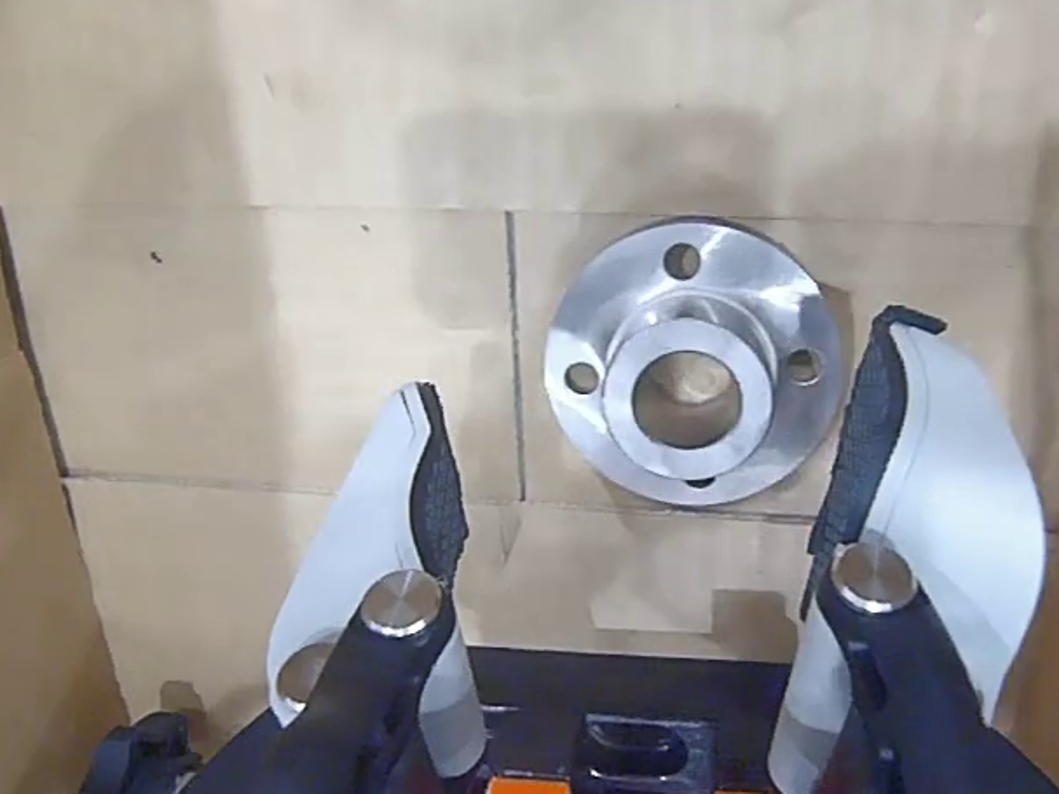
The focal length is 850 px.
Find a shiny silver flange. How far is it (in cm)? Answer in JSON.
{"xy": [693, 369], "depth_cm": 16.5}
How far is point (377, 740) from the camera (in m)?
0.07
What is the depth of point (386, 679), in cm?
8.2
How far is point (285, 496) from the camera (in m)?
0.19
